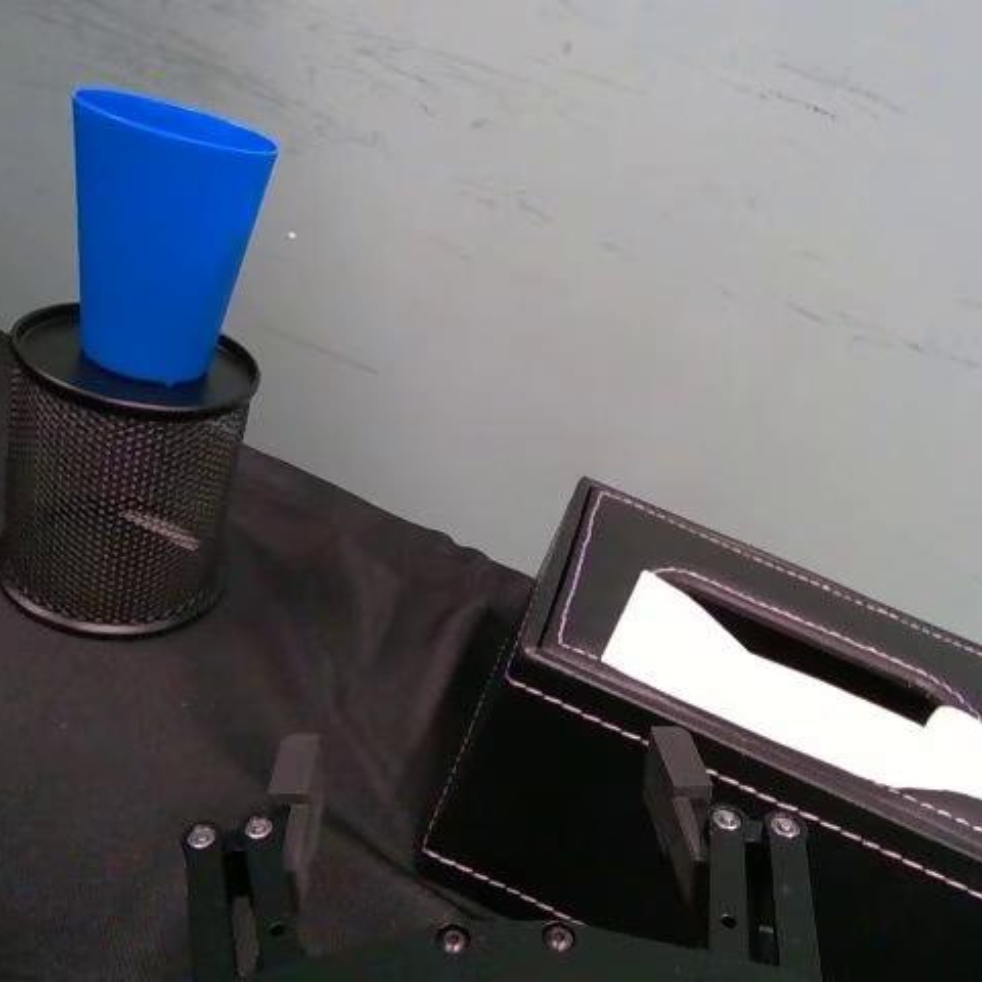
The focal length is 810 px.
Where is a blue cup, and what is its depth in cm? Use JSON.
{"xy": [170, 174], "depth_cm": 22.9}
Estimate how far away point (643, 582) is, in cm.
24.8
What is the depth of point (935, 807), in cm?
20.0
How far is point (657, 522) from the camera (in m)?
0.285
